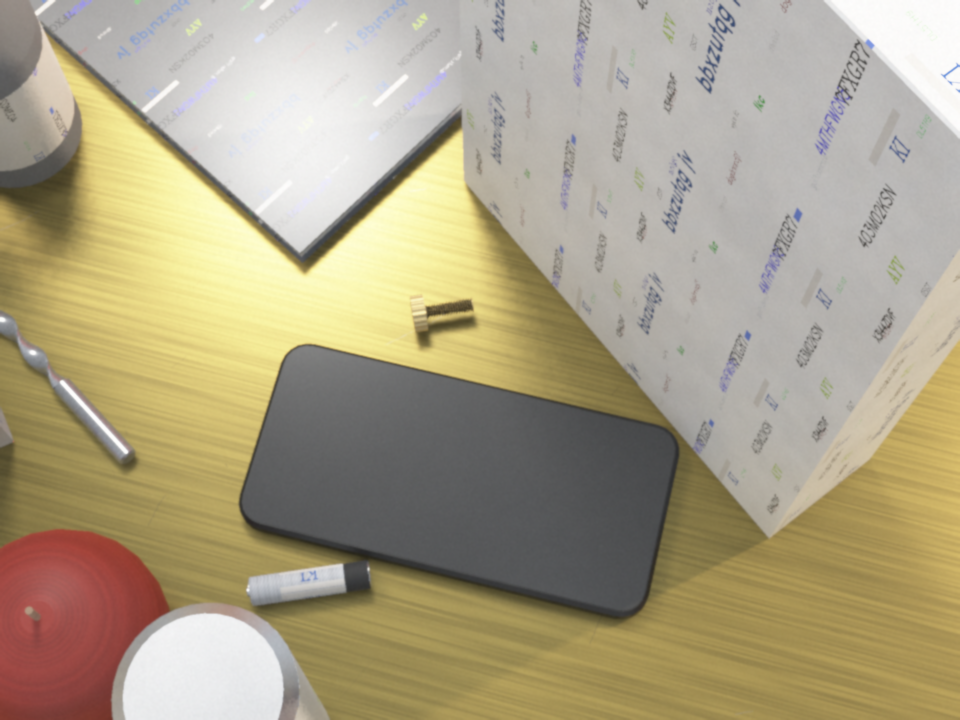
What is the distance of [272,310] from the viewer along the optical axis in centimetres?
64.6

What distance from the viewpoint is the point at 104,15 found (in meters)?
0.682

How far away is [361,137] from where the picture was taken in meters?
0.662

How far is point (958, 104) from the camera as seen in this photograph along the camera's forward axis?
0.343m

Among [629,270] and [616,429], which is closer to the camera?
[629,270]

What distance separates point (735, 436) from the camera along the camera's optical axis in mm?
575

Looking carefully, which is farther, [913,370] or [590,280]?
[590,280]

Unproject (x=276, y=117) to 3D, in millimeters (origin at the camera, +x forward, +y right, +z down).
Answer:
(665, -82, -98)

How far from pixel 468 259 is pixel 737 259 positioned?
0.193 metres

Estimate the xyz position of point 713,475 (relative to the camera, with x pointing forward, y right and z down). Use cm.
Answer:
(62.3, 8.9, 4.4)

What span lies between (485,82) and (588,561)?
177 millimetres

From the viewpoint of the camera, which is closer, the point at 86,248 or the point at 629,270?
the point at 629,270

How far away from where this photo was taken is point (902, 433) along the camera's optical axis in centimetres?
62.8

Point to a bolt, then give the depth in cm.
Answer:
(435, 310), 63.7 cm

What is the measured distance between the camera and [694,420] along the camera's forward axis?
23.73 inches

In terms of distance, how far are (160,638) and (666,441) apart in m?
0.227

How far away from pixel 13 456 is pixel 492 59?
24.0 cm

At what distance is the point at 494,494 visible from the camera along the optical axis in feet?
2.006
